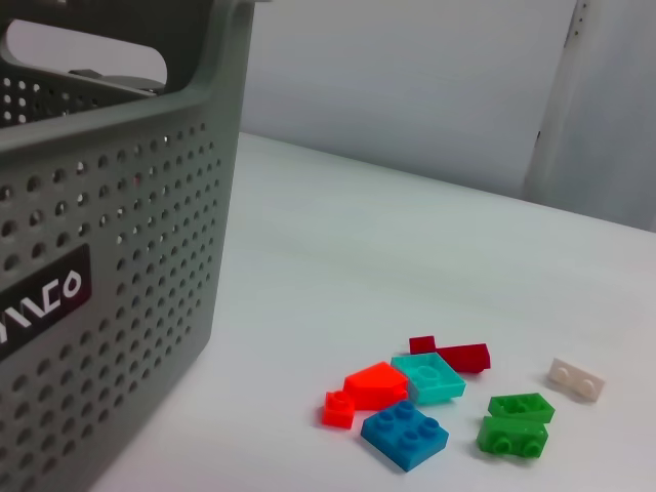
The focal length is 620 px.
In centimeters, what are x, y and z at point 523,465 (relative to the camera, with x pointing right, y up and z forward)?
(10.1, -10.8, 31.5)

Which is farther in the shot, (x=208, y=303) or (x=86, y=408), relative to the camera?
(x=208, y=303)

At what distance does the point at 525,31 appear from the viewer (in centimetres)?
74.3

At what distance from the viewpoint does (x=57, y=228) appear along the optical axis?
0.189 metres

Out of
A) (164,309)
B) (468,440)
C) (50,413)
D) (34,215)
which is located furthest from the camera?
(468,440)

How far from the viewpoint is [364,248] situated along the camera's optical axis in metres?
0.545

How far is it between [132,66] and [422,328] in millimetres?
603

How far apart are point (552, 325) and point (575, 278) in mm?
110

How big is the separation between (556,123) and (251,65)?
39.4cm

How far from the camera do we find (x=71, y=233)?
7.69 inches

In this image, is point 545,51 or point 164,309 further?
point 545,51

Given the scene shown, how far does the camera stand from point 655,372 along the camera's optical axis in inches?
16.61

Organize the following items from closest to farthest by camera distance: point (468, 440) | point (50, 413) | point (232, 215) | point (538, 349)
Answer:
point (50, 413) < point (468, 440) < point (538, 349) < point (232, 215)

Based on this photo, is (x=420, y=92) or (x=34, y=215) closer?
(x=34, y=215)

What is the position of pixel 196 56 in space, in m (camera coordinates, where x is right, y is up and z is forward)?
(-0.068, 0.105, 0.340)

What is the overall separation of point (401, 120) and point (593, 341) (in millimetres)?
439

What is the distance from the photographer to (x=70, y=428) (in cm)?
22.3

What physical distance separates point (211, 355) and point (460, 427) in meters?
0.145

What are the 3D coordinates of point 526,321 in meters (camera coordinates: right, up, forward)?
(0.151, -0.053, 0.463)

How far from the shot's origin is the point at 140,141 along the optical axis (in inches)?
8.69

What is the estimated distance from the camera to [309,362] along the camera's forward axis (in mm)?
370

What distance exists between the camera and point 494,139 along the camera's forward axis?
2.603 ft

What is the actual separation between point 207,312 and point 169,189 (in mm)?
100
